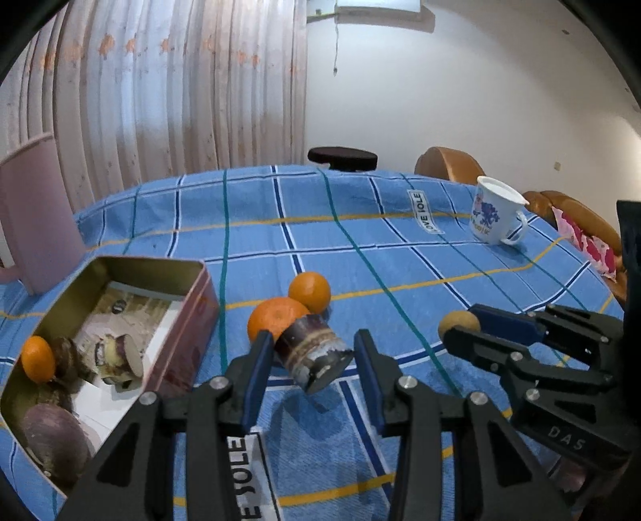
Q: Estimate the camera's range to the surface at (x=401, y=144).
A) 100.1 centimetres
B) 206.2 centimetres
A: B)
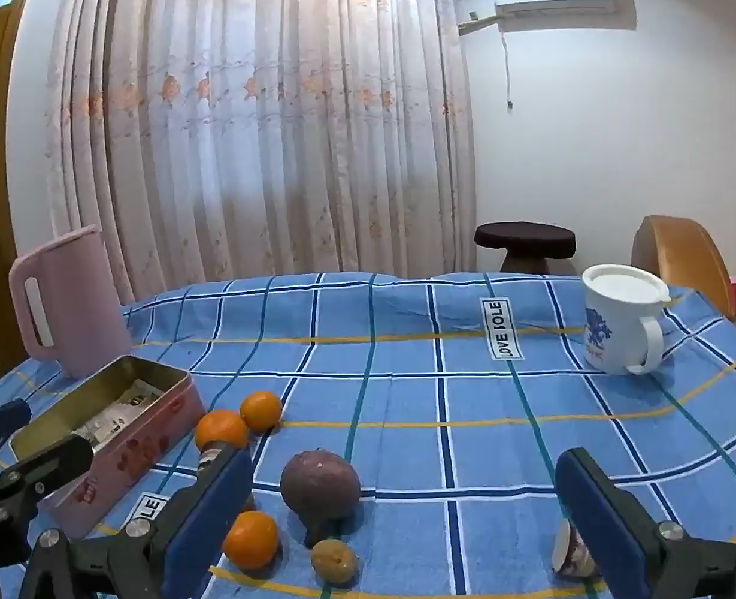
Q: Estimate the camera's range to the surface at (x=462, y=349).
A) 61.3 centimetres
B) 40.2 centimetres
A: B)
